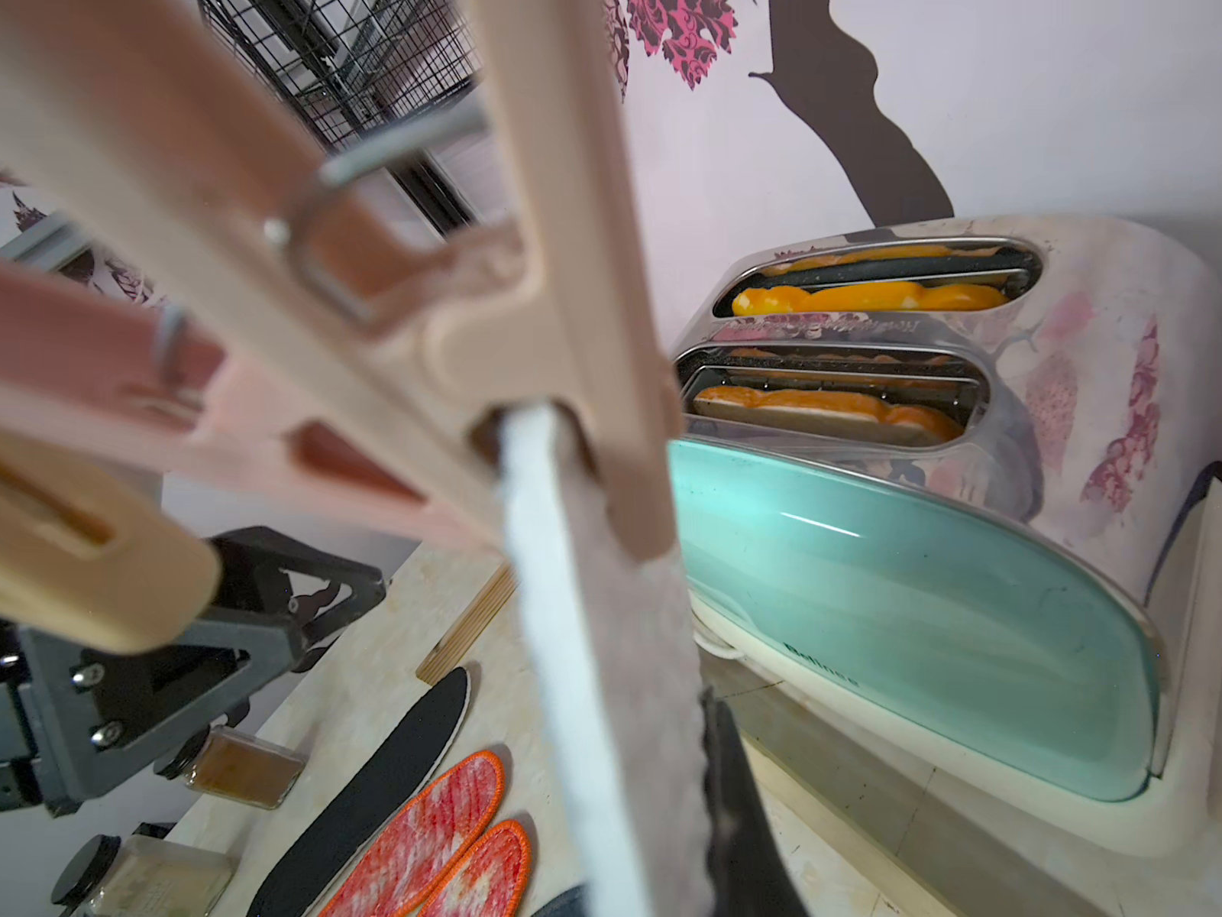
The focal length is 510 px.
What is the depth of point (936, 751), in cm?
24.7
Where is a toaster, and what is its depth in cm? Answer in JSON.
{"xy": [971, 571], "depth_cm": 14.4}
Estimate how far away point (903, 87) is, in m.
0.280
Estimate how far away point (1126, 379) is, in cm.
15.7
